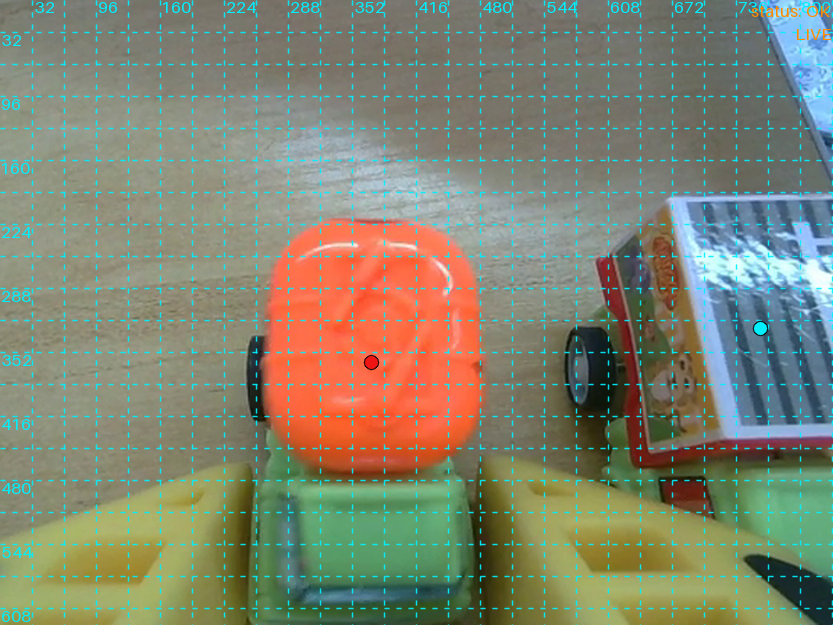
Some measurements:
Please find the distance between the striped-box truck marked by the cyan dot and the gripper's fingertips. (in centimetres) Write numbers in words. Six centimetres.
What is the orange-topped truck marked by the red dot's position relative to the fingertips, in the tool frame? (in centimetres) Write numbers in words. Zero centimetres to the right; three centimetres up; one centimetre back.
